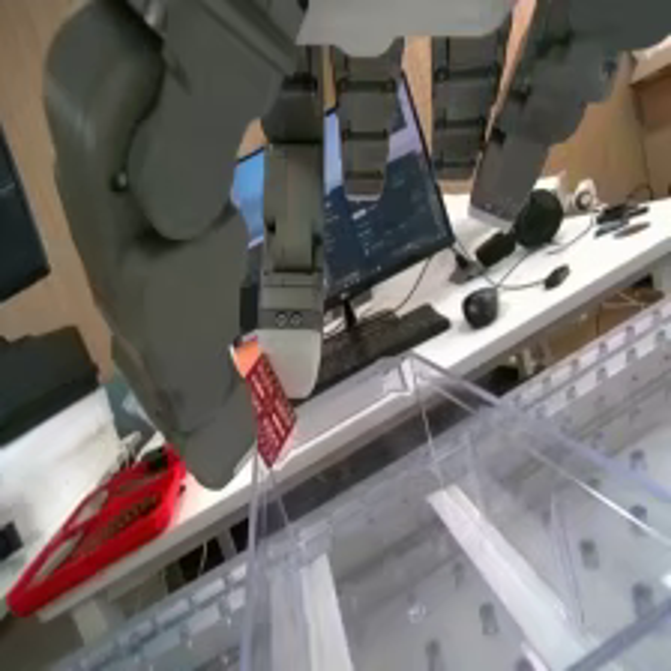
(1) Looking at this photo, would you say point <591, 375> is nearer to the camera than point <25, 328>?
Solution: yep
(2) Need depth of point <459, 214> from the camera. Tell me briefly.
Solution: Looks like 39.4 in.
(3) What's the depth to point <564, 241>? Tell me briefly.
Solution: 35.9 in or so.
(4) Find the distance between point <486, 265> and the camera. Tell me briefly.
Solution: It's roughly 38.9 in from the lens.
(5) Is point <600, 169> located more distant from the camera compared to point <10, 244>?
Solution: yep
